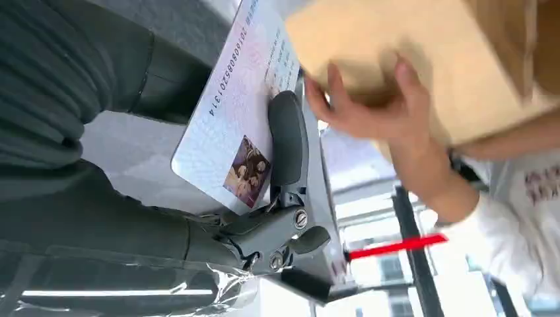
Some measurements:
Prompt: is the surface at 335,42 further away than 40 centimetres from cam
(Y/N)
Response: N

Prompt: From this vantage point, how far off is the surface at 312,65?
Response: 28.4 centimetres

